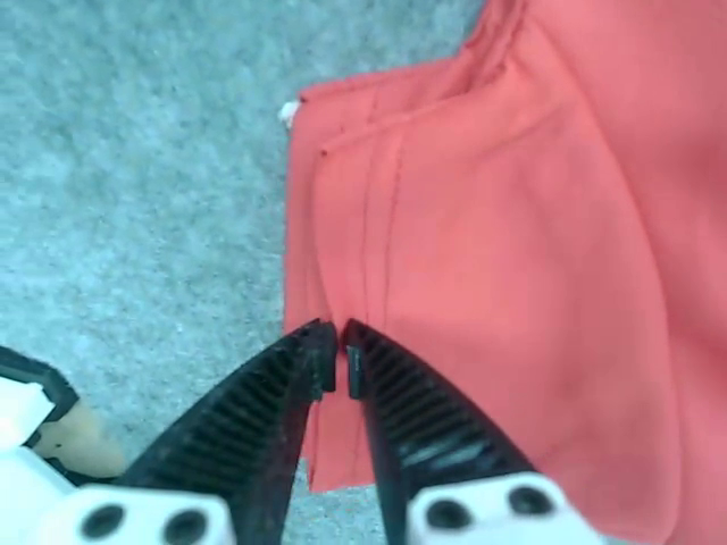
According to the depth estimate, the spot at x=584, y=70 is 10.5 centimetres from the camera.
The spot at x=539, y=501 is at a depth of 7.5 centimetres.
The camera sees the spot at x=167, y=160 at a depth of 11.8 centimetres.
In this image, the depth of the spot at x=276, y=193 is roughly 12.1 centimetres.
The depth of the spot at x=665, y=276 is 12.1 centimetres.
